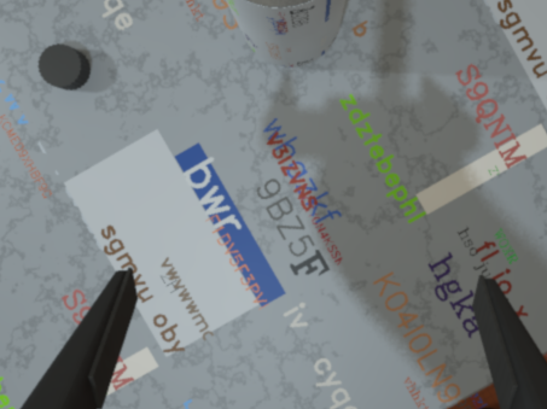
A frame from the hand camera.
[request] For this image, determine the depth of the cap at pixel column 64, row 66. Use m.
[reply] 0.331 m
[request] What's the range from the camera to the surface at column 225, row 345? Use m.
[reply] 0.349 m
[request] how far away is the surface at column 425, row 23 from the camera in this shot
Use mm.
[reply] 333 mm
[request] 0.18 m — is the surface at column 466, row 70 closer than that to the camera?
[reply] Nope
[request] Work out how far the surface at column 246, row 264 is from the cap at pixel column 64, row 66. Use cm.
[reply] 13.9 cm
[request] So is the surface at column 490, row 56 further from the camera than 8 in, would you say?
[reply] Yep
